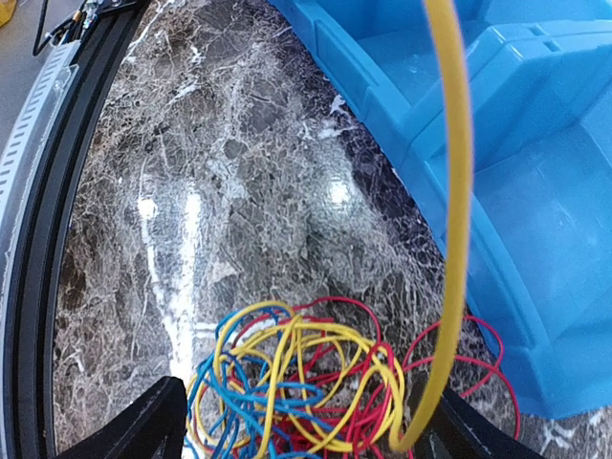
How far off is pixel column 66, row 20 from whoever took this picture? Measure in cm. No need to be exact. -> 30 cm.
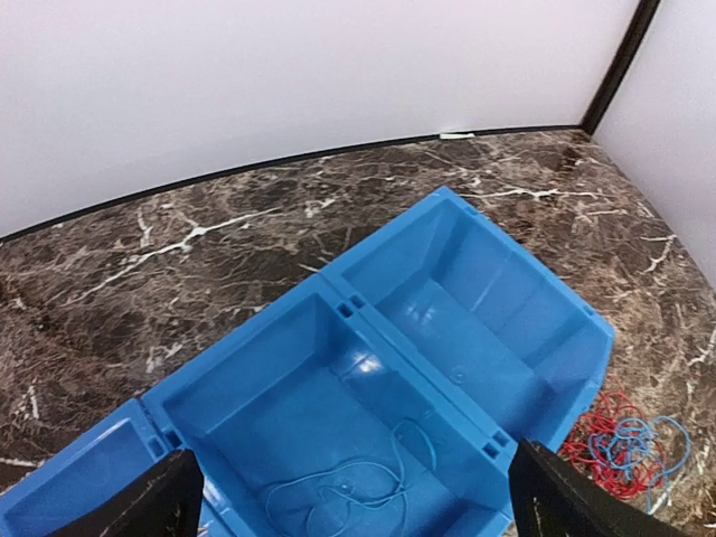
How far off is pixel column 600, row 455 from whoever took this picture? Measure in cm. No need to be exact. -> 31 cm.
